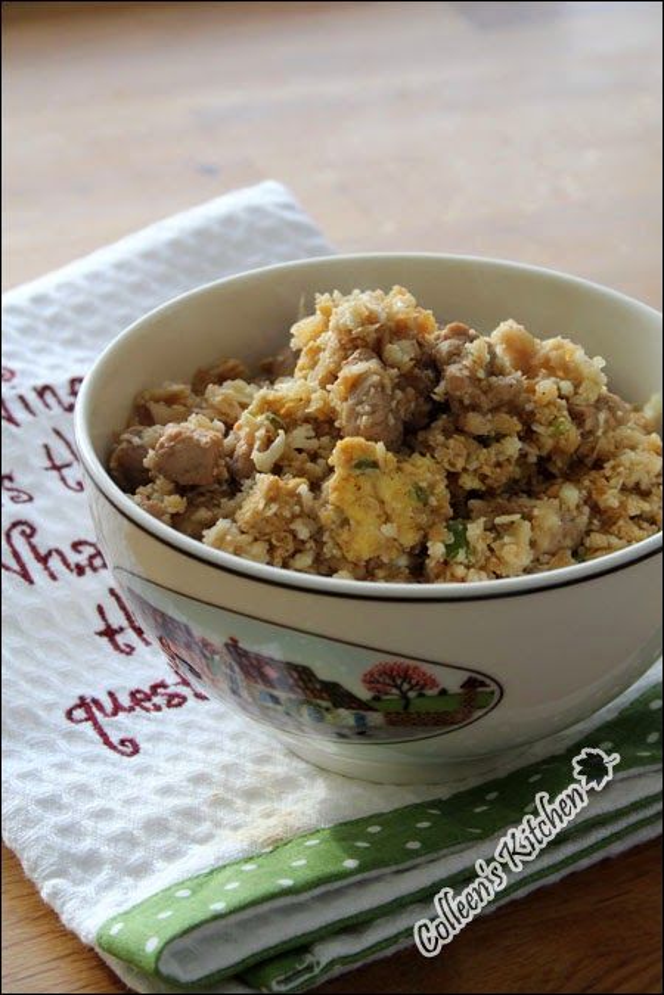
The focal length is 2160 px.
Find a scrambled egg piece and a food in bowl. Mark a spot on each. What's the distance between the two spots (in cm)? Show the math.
Scrambled egg piece: pixel (382, 500), depth ≈ 48.0 cm
Food in bowl: pixel (397, 450), depth ≈ 49.7 cm
Offset in the image plane ≈ 1.2 cm
Depth offset = 49.7 - 48.0 = 1.7 cm
Distance = √(offset in the image plane² + depth offset²) = √(1.2² + 1.7²) = 2.1 cm
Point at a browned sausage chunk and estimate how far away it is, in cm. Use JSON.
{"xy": [368, 400], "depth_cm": 48.6}
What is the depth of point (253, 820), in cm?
52.7
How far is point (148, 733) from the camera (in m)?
0.559
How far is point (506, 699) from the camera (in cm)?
48.4
